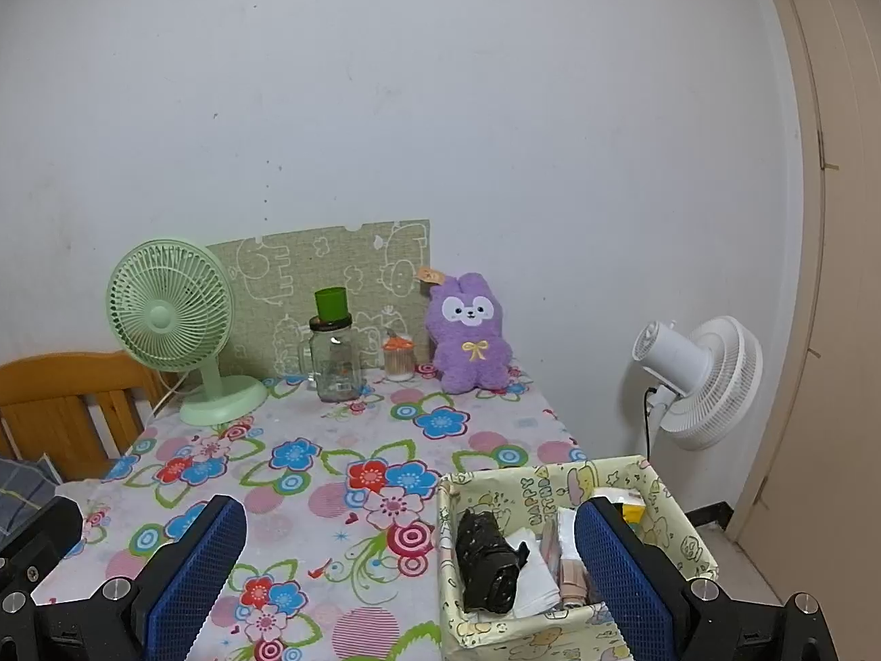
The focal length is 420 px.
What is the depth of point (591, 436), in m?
0.949
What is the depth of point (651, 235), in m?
0.751
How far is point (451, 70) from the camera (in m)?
0.605
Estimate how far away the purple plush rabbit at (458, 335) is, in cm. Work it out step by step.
Physical size ≈ 12.5 cm
Opposite edges: (433, 341), (502, 327)
Size in the image = √((502 - 433)² + (341 - 327)²) = 70 px
Depth = focal length · physical size / size in the image = 420 · 12.5 / 70 = 75.0 cm
